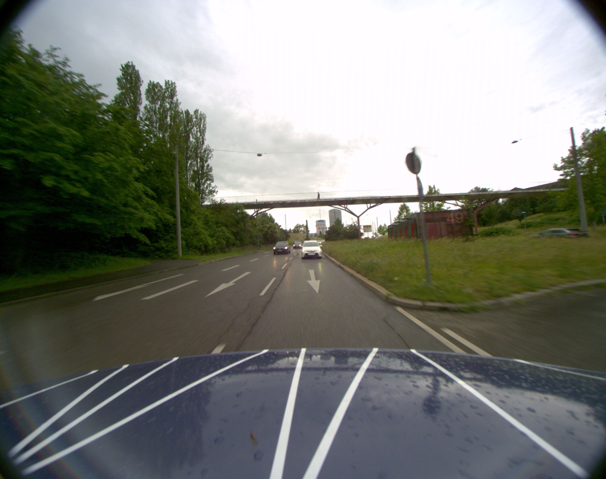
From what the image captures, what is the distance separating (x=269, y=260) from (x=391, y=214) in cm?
6763

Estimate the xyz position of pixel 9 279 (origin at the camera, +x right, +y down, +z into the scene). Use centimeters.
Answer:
(-1296, 164, 937)

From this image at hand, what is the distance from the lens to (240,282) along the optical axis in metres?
8.84

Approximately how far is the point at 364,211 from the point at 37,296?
119ft

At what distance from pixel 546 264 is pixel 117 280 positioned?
1721cm

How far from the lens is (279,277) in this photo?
32.3 ft

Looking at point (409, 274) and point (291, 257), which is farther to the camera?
point (291, 257)

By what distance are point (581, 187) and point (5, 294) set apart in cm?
4384

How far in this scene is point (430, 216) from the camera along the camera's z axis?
18014mm

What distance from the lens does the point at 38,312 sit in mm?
5716

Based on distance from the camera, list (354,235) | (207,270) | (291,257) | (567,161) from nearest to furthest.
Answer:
(207,270) → (291,257) → (567,161) → (354,235)

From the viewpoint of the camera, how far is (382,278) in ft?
24.7

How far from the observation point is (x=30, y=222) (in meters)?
10.0

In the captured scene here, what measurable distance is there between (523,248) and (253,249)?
113 ft

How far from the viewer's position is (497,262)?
872 centimetres

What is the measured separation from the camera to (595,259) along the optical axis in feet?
24.1

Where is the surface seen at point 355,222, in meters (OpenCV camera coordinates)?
(12.54, -4.75, 52.44)

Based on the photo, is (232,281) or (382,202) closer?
(232,281)

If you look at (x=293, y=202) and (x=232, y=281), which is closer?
(x=232, y=281)

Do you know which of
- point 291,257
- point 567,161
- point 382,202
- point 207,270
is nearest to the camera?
point 207,270

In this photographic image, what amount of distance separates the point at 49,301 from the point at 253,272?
721 centimetres

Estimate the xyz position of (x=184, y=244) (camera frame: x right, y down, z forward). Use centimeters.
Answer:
(-1193, 26, 2123)

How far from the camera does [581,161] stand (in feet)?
80.3
